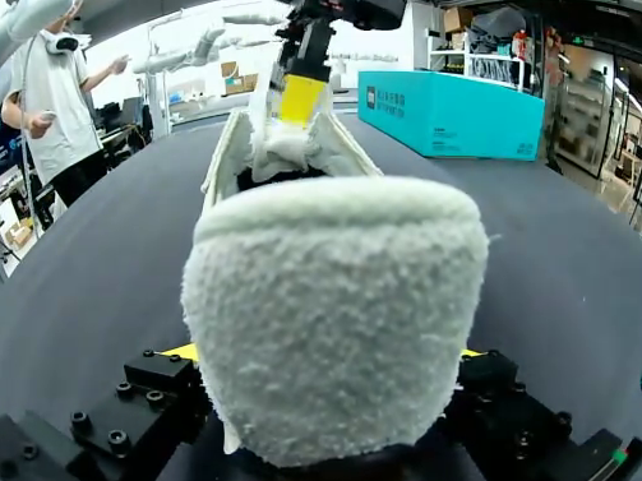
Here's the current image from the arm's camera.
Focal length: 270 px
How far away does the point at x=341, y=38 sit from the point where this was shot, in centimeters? Around 318.6 centimeters.
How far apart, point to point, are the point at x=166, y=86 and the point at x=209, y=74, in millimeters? Roughly 2248 millimeters.
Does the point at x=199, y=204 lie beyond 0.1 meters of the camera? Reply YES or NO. YES
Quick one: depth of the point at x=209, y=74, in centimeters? Somewhere near 325.7 centimeters.
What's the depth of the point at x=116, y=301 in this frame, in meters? The camera is 0.161 meters from the point at x=116, y=301.
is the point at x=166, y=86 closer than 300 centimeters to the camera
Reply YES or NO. YES
